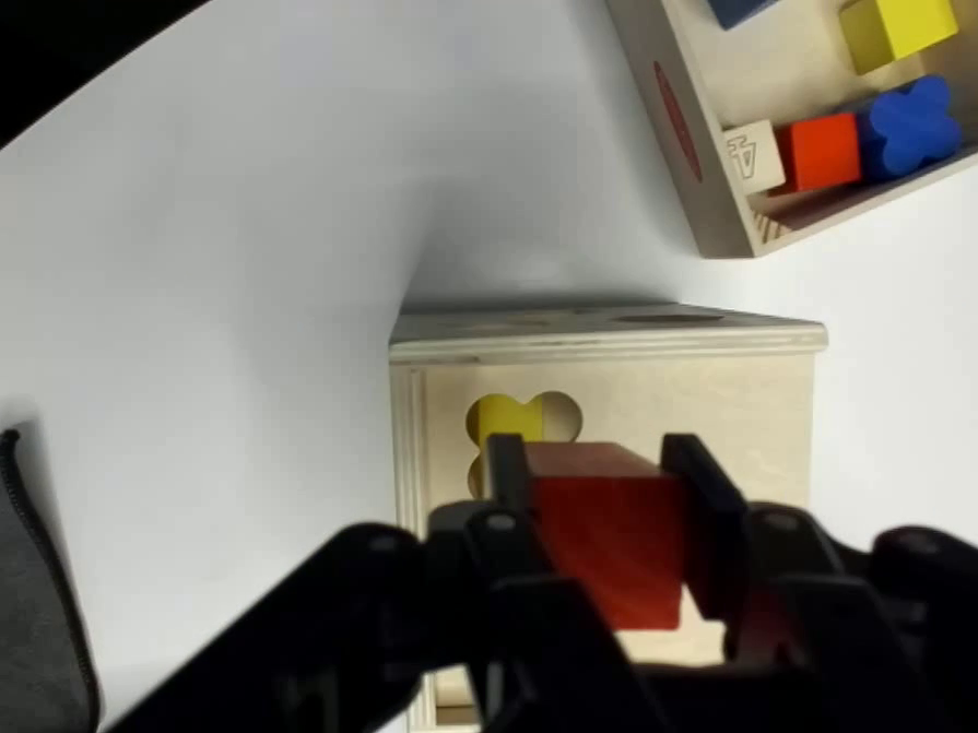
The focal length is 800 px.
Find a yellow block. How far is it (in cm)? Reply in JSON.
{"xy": [905, 34], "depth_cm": 34.4}
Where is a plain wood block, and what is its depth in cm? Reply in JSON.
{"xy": [750, 143], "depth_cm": 34.7}
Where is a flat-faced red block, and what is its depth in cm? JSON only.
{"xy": [817, 143], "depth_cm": 34.8}
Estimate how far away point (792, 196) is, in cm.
37.3
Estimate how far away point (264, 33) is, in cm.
36.2
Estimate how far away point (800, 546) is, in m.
0.12
